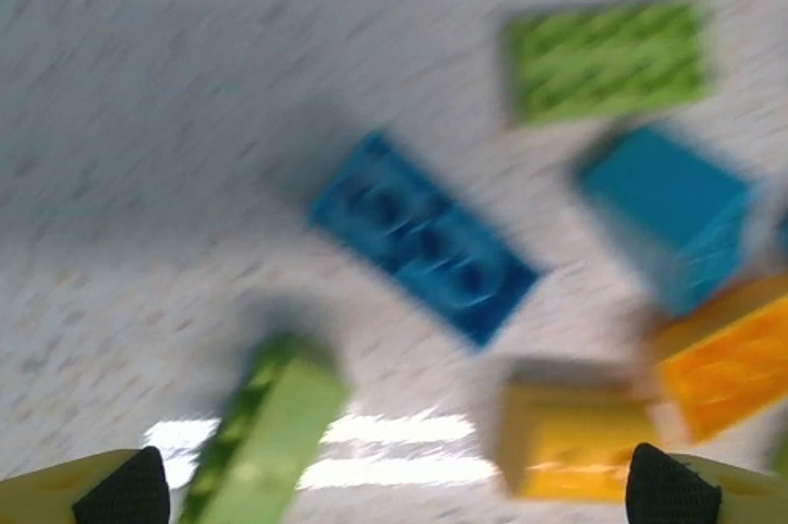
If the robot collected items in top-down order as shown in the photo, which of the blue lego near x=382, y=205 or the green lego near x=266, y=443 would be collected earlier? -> the blue lego
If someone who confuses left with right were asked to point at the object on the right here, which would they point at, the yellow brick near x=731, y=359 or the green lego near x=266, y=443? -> the green lego
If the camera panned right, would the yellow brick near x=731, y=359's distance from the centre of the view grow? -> no
